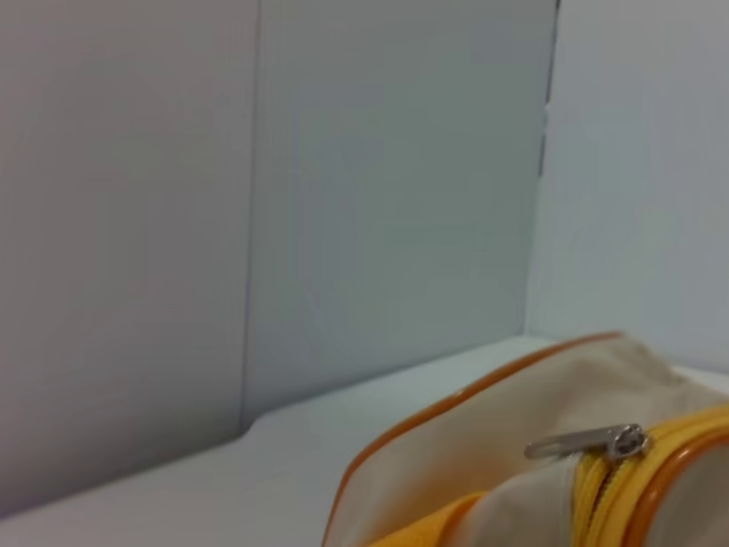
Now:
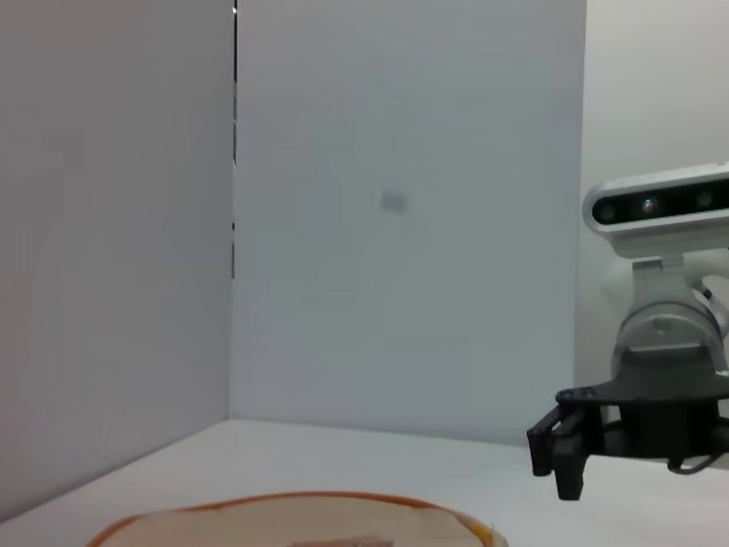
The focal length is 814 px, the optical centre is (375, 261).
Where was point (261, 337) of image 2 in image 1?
[569, 245]
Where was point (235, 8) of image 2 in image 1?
out of view
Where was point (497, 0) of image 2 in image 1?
out of view
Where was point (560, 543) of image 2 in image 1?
out of view
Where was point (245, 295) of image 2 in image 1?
[553, 197]
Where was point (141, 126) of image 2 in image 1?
out of view
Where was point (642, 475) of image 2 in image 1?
out of view
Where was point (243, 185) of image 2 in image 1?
[560, 68]
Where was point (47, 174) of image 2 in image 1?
[352, 32]
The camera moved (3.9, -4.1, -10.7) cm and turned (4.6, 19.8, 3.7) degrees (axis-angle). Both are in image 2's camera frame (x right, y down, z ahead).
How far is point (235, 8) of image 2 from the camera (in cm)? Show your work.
In image 1: out of view, so can't triangulate
Estimated depth ≈ 97.9 cm
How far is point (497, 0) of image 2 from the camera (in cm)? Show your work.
In image 1: out of view, so can't triangulate
Estimated depth ≈ 87.0 cm
